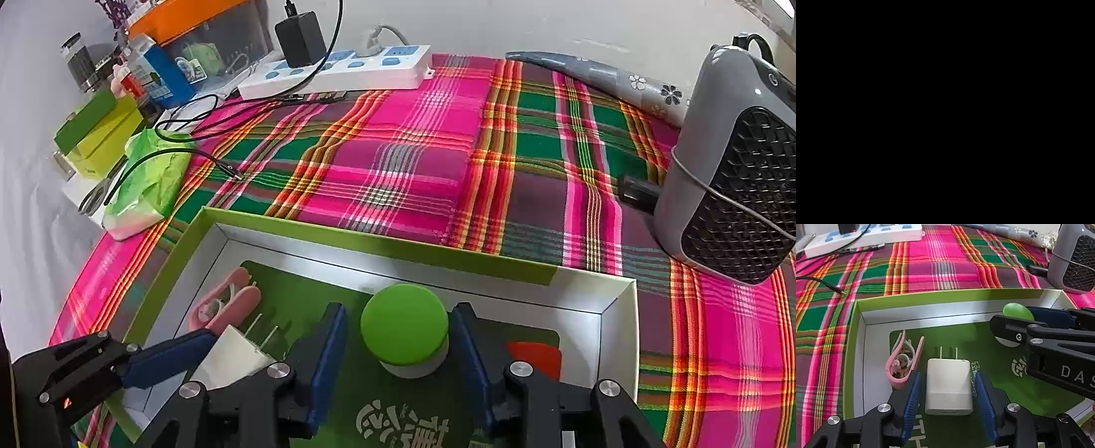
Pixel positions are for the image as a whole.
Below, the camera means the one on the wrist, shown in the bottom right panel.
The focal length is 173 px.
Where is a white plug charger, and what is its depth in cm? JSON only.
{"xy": [949, 386], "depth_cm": 11.5}
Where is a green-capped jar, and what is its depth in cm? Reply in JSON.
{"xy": [1018, 312], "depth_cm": 15.2}
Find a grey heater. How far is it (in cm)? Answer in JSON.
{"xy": [1079, 260], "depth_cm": 19.3}
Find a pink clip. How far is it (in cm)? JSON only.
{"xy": [902, 361], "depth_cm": 12.9}
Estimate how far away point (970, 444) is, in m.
0.107
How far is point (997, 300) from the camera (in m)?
0.176
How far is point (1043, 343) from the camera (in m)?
0.074
